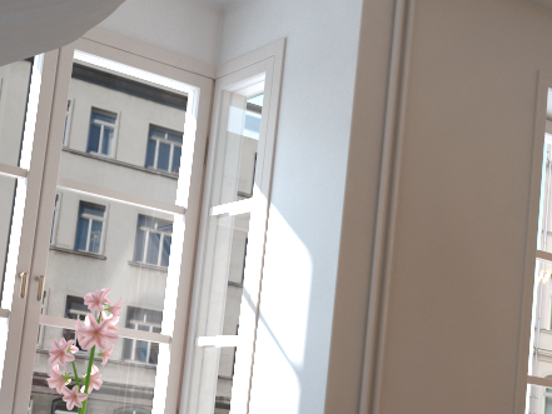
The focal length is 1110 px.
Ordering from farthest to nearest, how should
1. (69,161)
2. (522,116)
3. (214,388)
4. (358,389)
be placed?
(69,161)
(214,388)
(522,116)
(358,389)

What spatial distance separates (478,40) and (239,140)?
2763 cm

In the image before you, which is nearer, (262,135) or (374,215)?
(374,215)

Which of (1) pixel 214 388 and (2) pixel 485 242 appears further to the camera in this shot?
(1) pixel 214 388

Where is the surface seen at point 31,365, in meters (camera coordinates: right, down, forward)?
(-0.90, 0.59, 4.05)

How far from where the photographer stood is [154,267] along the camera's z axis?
177 feet

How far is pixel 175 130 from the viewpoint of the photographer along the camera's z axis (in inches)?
2185

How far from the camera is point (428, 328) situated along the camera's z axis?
393 centimetres

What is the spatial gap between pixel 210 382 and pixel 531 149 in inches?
1063

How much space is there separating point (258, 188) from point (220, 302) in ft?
89.0

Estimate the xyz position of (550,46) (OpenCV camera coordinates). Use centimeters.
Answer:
(108, -63, 448)

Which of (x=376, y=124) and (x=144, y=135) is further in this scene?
(x=144, y=135)

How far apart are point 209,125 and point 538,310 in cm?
4611

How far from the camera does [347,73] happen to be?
154 inches

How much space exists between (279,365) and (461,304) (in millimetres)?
710

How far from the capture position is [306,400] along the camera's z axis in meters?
3.72

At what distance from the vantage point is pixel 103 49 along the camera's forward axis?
4.39 m

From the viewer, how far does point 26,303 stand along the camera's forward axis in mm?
4080

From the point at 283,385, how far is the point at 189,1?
1.73 m

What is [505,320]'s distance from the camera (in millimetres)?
4160

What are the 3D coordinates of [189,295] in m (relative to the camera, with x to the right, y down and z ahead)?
(-0.35, 0.36, 4.49)

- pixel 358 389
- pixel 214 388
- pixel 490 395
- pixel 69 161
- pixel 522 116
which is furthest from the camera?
pixel 69 161

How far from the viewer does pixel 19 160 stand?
53970 mm
